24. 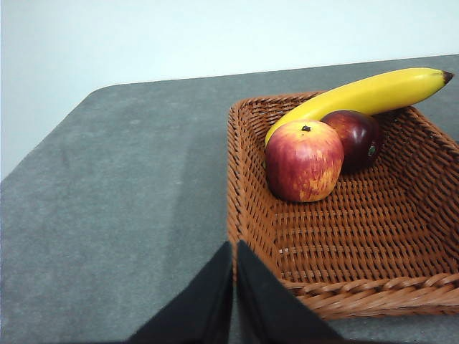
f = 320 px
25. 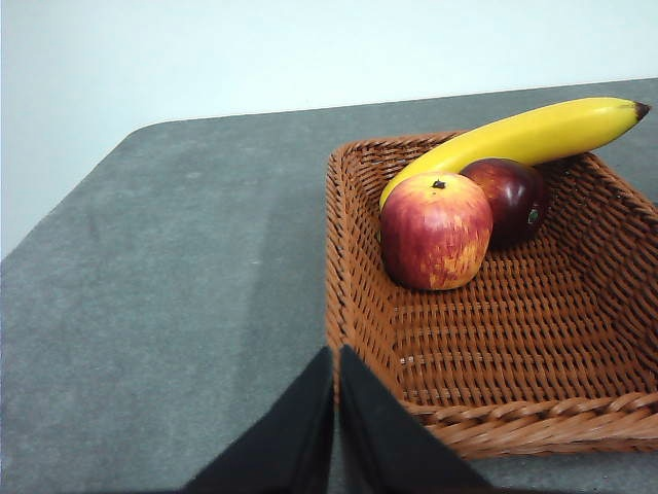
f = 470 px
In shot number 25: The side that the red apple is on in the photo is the right.
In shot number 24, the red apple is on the right.
